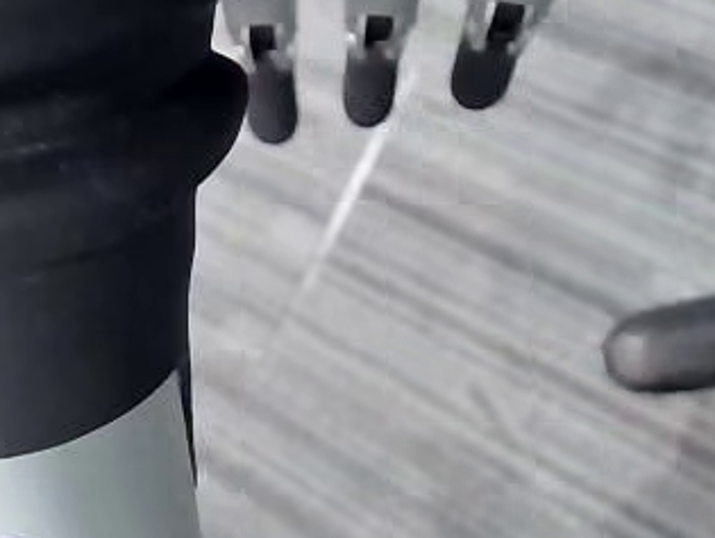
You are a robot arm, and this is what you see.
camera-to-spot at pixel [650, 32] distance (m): 0.531
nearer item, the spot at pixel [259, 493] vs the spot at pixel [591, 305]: spot at pixel [591, 305]
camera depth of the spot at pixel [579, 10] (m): 0.547
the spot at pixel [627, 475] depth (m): 0.549
